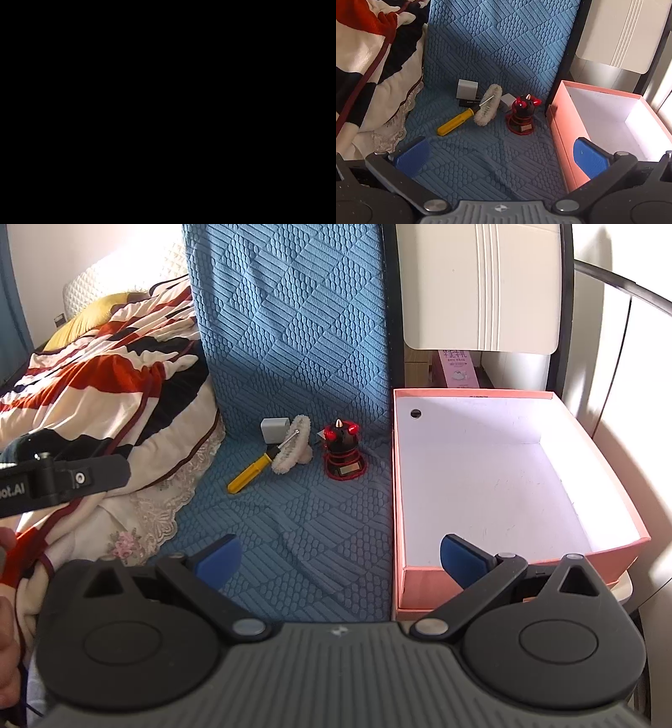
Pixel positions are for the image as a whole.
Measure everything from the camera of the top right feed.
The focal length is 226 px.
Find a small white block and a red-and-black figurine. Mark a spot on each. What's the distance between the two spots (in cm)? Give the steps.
Small white block: pixel (507, 101), depth ~ 60.5 cm
Red-and-black figurine: pixel (522, 116), depth ~ 54.3 cm
Gap in the image plane ~ 4.7 cm
Depth gap = 60.5 - 54.3 = 6.2 cm
Distance = sqrt(gap in the image plane**2 + depth gap**2) = sqrt(4.7**2 + 6.2**2) = 7.8 cm
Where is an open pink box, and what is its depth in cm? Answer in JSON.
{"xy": [565, 132], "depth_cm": 50.4}
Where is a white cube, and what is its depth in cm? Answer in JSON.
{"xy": [467, 89], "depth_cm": 58.5}
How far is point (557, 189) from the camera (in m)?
0.430
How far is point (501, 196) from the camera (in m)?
0.388
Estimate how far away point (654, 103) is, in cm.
71.4
